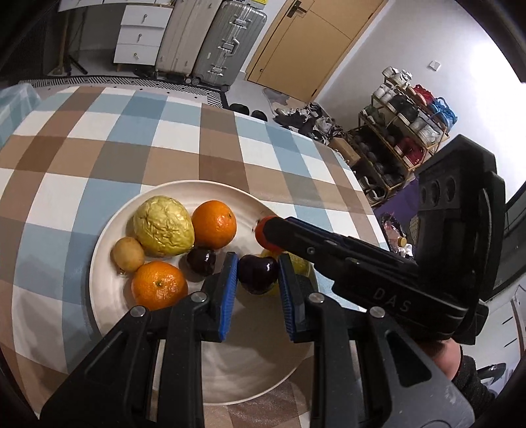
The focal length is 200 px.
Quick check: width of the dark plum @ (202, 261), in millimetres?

Approximately 23mm.

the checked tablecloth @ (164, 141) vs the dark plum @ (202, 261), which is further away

The checked tablecloth.

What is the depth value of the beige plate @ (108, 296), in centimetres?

Approximately 10.6cm.

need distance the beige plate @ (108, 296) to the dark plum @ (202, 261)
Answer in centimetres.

Approximately 8.2cm.

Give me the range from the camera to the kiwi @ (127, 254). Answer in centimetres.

Approximately 11.9cm.

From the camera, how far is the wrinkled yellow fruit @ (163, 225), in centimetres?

Approximately 13.0cm.

